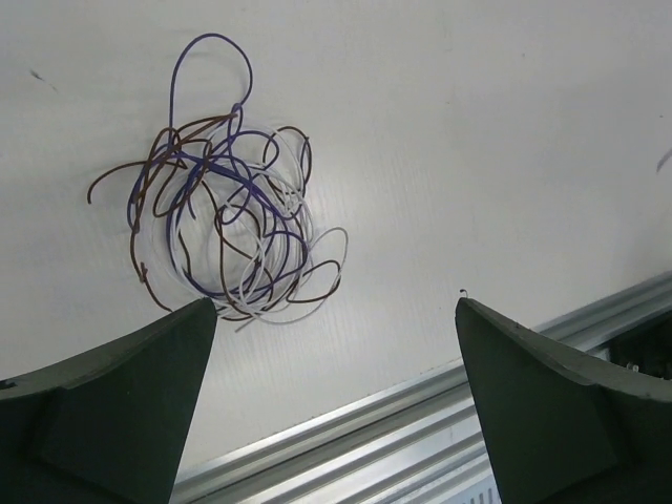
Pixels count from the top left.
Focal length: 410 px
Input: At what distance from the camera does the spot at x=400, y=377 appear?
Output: 14.0 inches.
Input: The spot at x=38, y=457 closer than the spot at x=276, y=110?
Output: Yes.
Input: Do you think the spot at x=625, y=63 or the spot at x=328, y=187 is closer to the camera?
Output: The spot at x=328, y=187.
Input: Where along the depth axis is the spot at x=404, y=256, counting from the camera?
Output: 13.5 inches.
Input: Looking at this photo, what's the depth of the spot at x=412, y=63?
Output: 13.0 inches.
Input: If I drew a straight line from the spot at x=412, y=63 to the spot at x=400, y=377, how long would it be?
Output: 10.4 inches.
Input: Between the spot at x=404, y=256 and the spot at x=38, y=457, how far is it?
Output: 11.9 inches.
